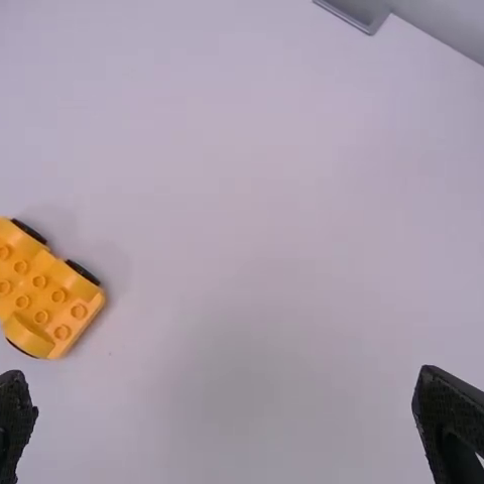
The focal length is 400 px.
claw tip to the paler yellow block distance:
209 mm
